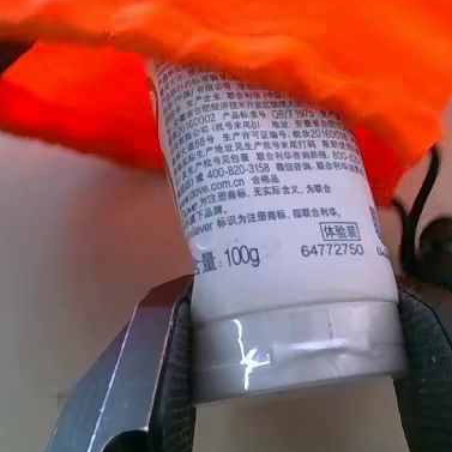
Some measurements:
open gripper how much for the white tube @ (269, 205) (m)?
0.035

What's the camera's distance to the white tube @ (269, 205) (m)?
0.079

